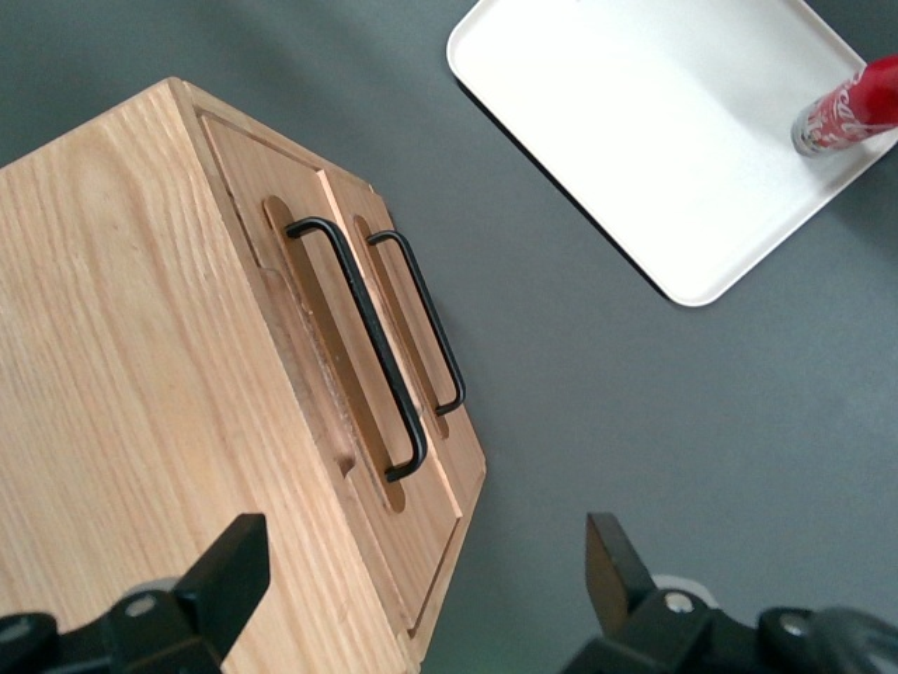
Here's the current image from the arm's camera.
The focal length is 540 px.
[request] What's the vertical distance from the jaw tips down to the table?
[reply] 44.1 cm
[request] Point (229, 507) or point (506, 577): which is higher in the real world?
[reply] point (229, 507)
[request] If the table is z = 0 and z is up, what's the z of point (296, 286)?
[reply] 28.8 cm
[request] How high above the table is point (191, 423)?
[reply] 33.4 cm
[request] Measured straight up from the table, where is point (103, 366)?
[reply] 33.4 cm
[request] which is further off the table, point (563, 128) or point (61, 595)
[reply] point (61, 595)
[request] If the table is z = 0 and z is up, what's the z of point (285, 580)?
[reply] 33.6 cm
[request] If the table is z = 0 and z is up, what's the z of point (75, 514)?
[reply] 33.4 cm
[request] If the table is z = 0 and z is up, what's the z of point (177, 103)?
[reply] 33.0 cm
